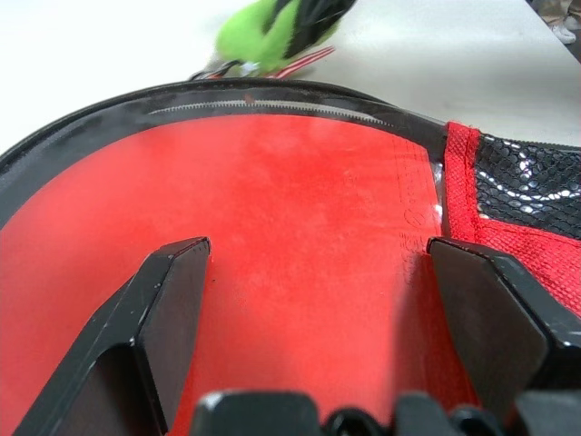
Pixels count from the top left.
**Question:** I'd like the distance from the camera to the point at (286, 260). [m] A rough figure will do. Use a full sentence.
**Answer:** As far as I can tell, the point at (286, 260) is 0.11 metres from the camera.

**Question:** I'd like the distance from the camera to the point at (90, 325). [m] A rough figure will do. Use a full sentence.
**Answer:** As far as I can tell, the point at (90, 325) is 0.06 metres from the camera.

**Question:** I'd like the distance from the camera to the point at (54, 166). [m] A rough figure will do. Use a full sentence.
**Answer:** As far as I can tell, the point at (54, 166) is 0.13 metres from the camera.

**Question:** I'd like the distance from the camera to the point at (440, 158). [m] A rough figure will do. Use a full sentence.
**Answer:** As far as I can tell, the point at (440, 158) is 0.13 metres from the camera.

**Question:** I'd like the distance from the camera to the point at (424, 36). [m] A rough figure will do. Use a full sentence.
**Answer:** As far as I can tell, the point at (424, 36) is 0.24 metres from the camera.

